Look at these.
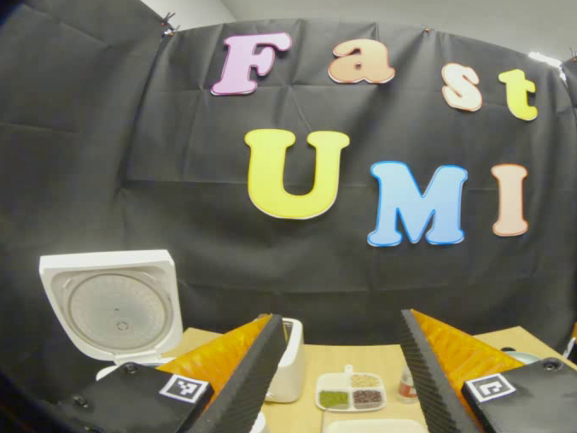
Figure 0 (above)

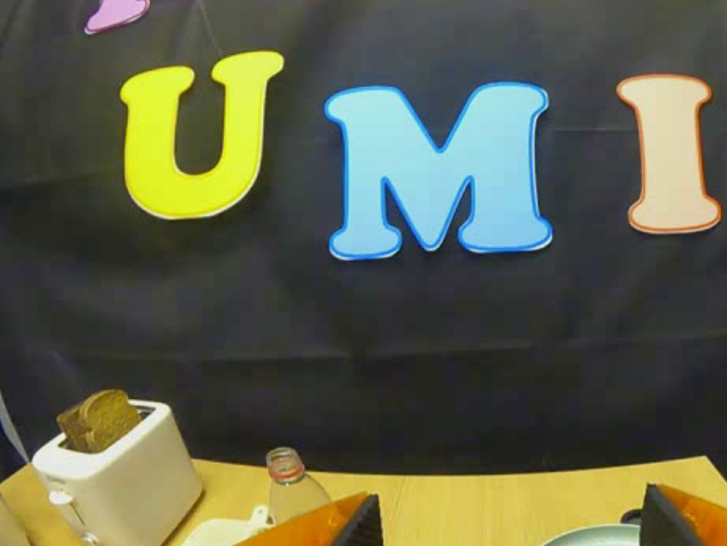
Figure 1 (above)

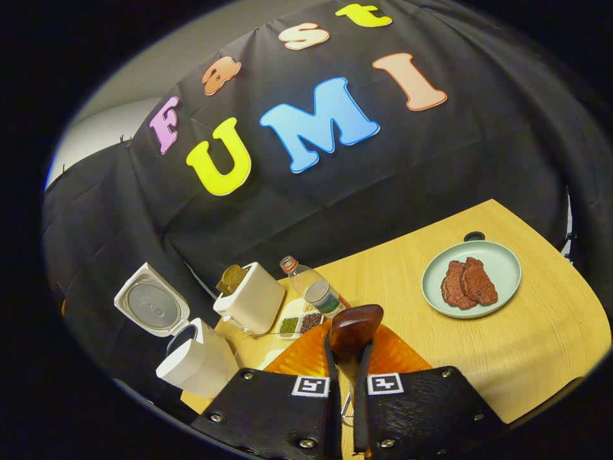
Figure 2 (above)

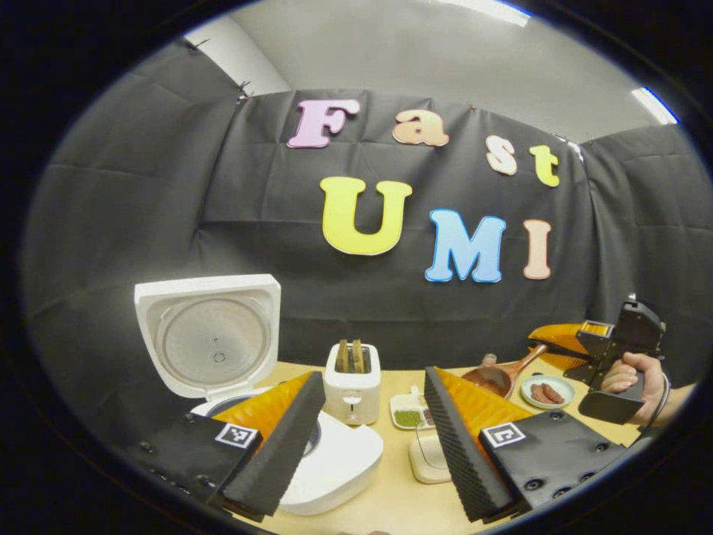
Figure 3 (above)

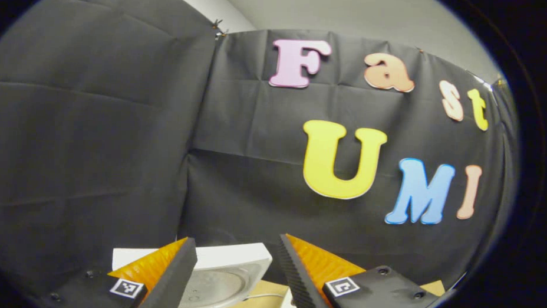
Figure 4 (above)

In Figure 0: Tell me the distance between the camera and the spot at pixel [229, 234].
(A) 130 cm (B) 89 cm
(B)

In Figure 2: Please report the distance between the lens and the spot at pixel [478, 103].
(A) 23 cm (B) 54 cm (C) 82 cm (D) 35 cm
(D)

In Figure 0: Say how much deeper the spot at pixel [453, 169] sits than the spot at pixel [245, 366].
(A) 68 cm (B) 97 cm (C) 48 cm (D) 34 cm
(A)

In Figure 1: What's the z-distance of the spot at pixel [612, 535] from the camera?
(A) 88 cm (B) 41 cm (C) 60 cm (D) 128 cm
(B)

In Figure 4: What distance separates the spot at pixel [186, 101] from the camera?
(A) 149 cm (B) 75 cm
(B)

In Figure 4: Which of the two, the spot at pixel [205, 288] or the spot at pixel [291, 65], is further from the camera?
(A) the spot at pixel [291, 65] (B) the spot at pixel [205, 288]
(A)

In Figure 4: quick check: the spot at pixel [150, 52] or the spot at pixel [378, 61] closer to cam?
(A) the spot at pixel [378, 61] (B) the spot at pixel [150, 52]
(B)

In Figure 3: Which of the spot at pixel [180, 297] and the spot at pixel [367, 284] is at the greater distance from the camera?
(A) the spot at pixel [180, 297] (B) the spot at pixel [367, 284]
(B)

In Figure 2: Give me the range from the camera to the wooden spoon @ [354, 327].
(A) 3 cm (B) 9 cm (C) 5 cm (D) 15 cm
(B)

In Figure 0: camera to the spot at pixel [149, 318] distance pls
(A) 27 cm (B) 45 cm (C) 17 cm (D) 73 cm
(B)

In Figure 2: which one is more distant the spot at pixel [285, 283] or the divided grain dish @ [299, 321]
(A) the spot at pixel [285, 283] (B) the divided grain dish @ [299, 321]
(A)

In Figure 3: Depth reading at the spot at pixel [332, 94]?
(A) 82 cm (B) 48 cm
(A)

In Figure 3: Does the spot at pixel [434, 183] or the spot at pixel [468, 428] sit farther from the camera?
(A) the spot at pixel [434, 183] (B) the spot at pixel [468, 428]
(A)

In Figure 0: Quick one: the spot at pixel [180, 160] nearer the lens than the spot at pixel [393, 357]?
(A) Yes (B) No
(B)

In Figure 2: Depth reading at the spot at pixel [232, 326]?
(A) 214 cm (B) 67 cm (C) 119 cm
(B)

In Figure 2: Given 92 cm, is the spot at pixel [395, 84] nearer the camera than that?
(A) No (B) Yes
(B)

